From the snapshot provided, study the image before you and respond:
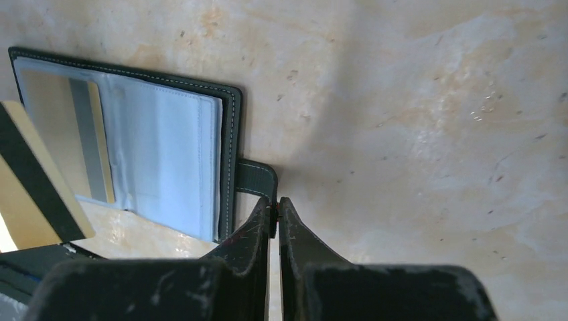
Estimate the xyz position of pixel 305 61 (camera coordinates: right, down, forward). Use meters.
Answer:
(0.010, -0.049, 0.139)

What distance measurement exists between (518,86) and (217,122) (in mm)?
139

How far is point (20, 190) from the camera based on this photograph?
14.2 cm

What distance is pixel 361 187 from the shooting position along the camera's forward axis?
0.515ft

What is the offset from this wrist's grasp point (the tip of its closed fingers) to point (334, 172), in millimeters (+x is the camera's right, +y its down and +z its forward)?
(31, -15, 9)

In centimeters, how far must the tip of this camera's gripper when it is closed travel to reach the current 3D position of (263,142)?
3.5

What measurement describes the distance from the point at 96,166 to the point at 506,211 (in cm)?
24.1

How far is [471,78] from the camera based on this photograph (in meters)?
0.123

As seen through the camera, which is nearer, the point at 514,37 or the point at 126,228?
the point at 514,37

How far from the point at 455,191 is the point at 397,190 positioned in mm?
27

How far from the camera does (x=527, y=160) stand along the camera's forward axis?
0.129m

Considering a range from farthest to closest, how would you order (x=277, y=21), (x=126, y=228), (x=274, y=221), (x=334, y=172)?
1. (x=126, y=228)
2. (x=334, y=172)
3. (x=277, y=21)
4. (x=274, y=221)

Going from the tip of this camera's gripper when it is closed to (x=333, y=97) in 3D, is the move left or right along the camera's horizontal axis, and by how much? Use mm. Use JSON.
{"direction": "right", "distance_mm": 28}

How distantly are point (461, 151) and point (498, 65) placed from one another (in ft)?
0.128

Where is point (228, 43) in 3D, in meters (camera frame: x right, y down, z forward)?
(-0.028, -0.060, 0.145)

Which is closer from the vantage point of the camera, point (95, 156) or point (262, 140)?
point (262, 140)

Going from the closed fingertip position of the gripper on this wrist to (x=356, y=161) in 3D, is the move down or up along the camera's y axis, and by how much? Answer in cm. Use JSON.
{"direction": "up", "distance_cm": 2.1}

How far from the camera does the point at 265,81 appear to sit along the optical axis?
0.485ft

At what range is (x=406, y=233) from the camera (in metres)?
0.161

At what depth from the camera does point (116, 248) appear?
0.238 m

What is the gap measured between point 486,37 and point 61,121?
0.777ft

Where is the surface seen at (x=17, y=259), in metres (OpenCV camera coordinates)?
(-0.262, 0.095, 0.281)

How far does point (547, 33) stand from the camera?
0.110m

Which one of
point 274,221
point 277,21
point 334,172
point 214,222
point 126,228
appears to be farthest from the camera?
point 126,228

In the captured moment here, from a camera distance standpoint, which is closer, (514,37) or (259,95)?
(514,37)

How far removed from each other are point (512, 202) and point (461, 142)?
0.041 metres

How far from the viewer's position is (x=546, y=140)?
4.89 inches
